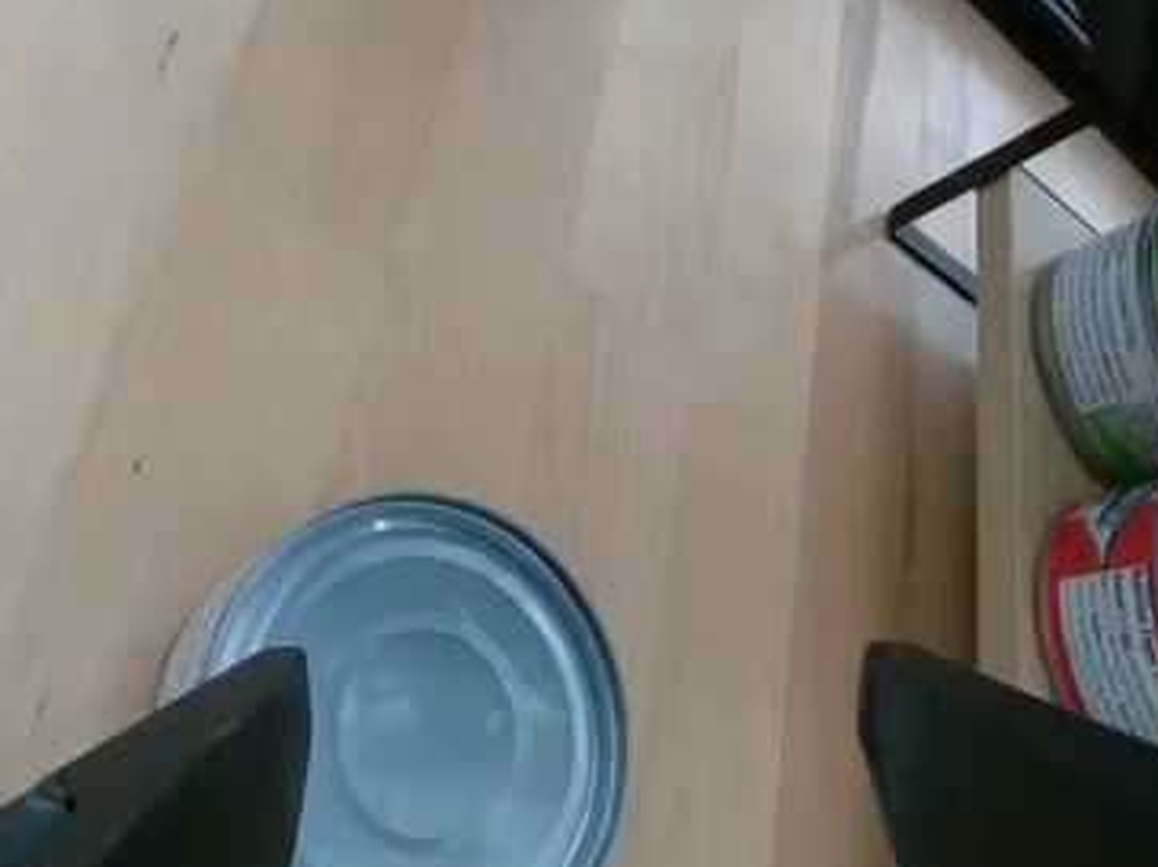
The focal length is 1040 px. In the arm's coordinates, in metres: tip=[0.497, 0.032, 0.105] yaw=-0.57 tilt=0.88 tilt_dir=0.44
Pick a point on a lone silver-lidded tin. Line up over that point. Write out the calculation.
Lone silver-lidded tin: at (407, 743)
Spot straight below the gripper: (236, 777)
Gap right in the image ≈ 0.020 m
Gap up in the image ≈ 0.004 m
Image right, in the arm's axes = (cos(yaw), sin(yaw)) = (cos(-0.57), sin(-0.57)) = (0.842, -0.540)
Image up, in the arm's axes = (-sin(yaw), cos(yaw)) = (0.540, 0.842)
Move = gap right × image right + gap up × image up = 0.020 × (0.842, -0.540) + 0.004 × (0.540, 0.842) = (0.019, -0.007) m
New position = tip + move = (0.497, 0.032) + (0.019, -0.007) = (0.516, 0.025) m
Length of the move = √(0.019² + (-0.007)²) = 0.02025 m
Lined up already (within 0.02 m)? 0.02025 ≥ 0.02, so no
